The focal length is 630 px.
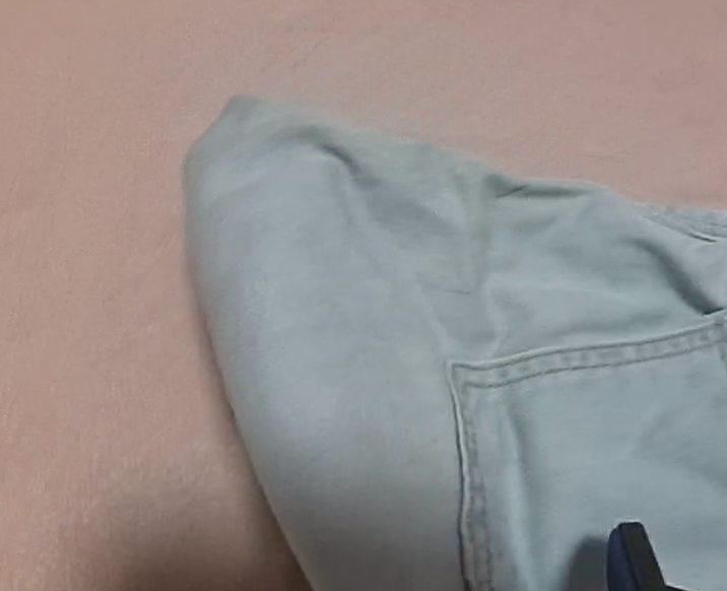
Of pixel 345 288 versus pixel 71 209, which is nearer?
pixel 345 288

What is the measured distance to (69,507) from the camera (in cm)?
12.1

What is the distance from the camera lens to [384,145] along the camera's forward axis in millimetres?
177

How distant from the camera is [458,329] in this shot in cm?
14.1

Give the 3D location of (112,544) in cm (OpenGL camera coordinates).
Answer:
(-5.5, -4.8, -11.7)

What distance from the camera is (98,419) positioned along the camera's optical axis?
0.439 ft

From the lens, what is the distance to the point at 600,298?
15.0 centimetres

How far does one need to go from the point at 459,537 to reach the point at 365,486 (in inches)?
0.79

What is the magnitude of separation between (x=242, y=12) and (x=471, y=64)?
10.4 centimetres

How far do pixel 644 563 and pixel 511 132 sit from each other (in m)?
0.171

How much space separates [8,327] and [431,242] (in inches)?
4.47

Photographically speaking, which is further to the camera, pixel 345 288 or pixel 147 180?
pixel 147 180

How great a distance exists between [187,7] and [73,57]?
0.057m

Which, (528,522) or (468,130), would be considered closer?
(528,522)

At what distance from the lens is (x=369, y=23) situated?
261 millimetres

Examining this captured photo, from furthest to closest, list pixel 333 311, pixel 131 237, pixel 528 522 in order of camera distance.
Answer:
1. pixel 131 237
2. pixel 333 311
3. pixel 528 522

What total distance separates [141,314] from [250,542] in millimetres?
64

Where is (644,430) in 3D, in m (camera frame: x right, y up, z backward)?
(0.063, -0.030, -0.129)

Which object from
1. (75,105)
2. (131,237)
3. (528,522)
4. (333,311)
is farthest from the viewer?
(75,105)

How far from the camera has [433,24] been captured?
0.269 m

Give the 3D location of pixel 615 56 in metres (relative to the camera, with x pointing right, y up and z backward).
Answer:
(0.119, 0.125, -0.284)

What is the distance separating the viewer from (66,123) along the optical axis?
0.198 m

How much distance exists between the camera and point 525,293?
0.150 meters
